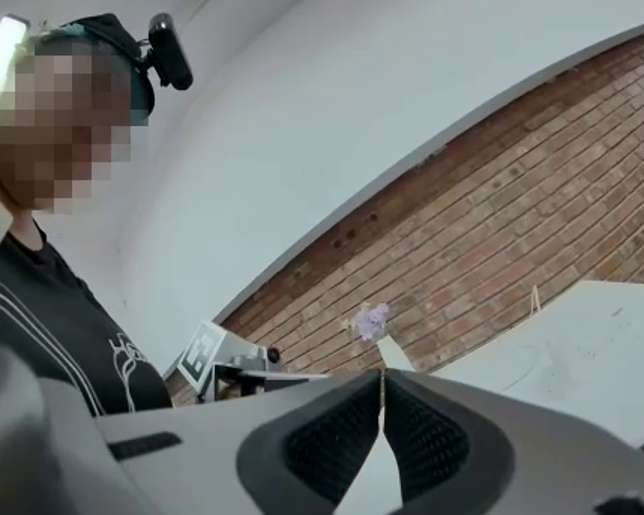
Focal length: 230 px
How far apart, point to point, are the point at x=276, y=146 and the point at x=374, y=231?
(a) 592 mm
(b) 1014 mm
a
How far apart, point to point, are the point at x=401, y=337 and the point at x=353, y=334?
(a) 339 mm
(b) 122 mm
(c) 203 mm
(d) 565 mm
c
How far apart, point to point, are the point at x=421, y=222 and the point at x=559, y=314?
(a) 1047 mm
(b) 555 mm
b
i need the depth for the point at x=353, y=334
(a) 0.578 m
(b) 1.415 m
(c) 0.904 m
c
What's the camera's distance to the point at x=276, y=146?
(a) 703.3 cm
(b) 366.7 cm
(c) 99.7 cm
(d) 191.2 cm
c
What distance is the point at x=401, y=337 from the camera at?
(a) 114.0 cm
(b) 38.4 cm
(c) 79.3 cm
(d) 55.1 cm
c
